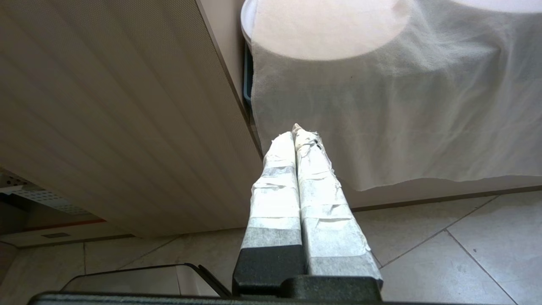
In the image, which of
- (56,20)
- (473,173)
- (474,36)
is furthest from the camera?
(473,173)

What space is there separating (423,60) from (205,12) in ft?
0.87

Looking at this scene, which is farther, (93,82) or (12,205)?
(12,205)

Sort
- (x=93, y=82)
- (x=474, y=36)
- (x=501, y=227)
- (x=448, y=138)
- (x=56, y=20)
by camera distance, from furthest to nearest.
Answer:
1. (x=501, y=227)
2. (x=448, y=138)
3. (x=474, y=36)
4. (x=93, y=82)
5. (x=56, y=20)

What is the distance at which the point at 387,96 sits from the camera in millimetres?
355

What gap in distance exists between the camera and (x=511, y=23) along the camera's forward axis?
321 millimetres

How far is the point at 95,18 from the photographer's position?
23.8 centimetres

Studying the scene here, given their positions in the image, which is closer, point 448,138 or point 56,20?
point 56,20

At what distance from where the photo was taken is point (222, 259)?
2.304 ft

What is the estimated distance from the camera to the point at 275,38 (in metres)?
0.37

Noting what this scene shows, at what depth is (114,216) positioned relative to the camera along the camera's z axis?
60.8cm

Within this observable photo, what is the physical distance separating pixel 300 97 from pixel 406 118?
15.9cm

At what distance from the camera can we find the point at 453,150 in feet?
1.47

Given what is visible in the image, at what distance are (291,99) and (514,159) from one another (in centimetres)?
43.7

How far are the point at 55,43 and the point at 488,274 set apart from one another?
0.83 m

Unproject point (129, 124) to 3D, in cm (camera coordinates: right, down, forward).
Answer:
(-19.1, -3.9, 35.7)

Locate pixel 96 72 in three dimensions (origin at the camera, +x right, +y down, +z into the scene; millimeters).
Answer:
(-189, -88, 286)

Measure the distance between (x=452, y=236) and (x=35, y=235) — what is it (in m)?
1.11

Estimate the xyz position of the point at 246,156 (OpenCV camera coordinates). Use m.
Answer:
(-0.042, 0.004, 0.430)

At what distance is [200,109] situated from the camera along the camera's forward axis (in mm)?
336

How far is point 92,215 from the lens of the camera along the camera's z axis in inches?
29.11

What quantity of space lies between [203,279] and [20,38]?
40.2cm
